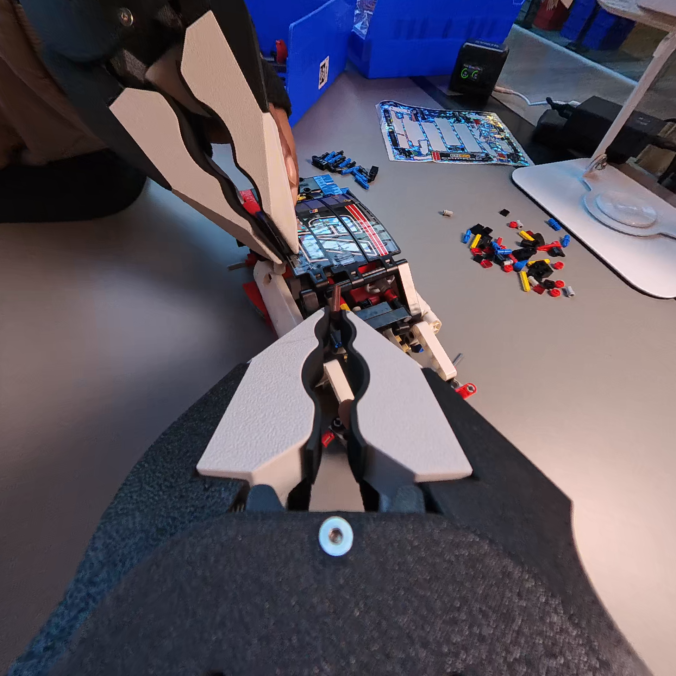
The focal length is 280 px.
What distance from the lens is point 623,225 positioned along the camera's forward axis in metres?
0.313

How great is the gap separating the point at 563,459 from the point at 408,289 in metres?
0.152

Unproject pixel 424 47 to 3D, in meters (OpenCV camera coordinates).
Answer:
(0.148, -0.499, 0.486)

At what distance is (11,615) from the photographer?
0.436 feet

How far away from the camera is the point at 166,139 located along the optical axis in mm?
136

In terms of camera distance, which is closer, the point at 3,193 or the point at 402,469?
the point at 402,469

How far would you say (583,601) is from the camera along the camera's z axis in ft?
0.149

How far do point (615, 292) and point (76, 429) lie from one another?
44.9 cm

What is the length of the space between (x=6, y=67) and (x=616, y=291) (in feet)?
1.698

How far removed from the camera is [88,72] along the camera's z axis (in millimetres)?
128

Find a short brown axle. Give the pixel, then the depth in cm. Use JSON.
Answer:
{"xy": [335, 296], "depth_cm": 15.5}

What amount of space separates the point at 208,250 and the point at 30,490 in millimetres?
204

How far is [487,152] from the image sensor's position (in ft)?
1.293

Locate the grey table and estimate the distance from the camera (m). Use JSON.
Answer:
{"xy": [110, 311], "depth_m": 0.223}

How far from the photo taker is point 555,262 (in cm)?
28.7

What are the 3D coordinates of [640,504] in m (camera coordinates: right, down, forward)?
(0.187, 0.103, 0.176)

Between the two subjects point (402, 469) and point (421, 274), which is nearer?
point (402, 469)

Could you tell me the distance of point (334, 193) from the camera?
22.2 centimetres

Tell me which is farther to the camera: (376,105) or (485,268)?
(376,105)
